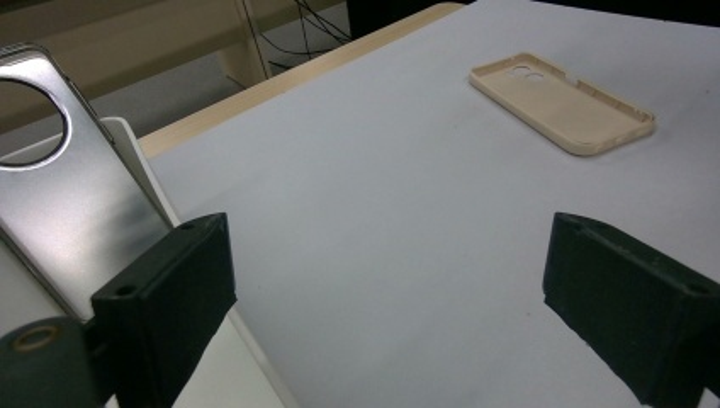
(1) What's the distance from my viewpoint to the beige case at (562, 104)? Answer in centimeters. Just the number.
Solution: 34.9
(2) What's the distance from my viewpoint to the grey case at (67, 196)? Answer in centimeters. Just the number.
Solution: 23.0
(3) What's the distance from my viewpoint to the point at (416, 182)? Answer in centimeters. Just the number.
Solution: 30.0
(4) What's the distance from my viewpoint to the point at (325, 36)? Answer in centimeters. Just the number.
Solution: 223.7
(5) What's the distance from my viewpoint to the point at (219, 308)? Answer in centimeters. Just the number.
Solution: 8.7
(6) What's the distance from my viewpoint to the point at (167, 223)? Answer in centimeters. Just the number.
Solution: 25.5
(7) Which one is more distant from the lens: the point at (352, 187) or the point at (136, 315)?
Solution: point at (352, 187)
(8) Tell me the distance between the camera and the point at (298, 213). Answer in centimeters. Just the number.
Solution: 29.3
